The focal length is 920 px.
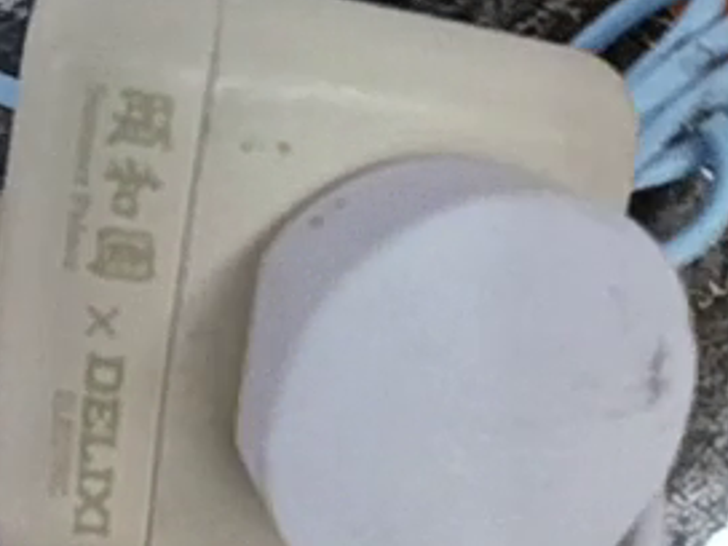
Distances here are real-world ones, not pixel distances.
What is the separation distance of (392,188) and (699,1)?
0.481 ft

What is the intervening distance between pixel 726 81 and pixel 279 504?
0.507 ft

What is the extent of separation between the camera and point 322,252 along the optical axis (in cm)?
6.5

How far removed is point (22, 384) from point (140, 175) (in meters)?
0.021

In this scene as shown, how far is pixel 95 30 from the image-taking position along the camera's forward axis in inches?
2.70

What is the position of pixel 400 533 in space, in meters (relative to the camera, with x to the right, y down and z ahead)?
(0.002, 0.018, 0.063)

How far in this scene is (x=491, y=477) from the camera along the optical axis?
6.3cm

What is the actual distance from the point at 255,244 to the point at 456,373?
0.021 metres

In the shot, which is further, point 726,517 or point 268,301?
point 726,517

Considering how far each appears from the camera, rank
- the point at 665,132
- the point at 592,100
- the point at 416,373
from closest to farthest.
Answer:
1. the point at 416,373
2. the point at 592,100
3. the point at 665,132

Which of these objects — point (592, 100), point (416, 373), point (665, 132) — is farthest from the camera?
point (665, 132)

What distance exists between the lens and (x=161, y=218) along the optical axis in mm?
72

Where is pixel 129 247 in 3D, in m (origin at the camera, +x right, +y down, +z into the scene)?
(-0.019, -0.002, 0.072)

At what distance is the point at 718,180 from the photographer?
0.607 feet

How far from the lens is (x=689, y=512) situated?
20.2 cm

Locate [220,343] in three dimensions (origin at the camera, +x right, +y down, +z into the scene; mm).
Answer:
(-12, 6, 75)

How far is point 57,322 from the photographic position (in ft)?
0.240

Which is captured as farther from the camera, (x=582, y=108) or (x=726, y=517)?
(x=726, y=517)

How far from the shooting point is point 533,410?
62 millimetres

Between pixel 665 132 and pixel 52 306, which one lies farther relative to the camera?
pixel 665 132

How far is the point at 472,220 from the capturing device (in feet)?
0.198

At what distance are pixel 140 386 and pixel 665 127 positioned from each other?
0.141 meters
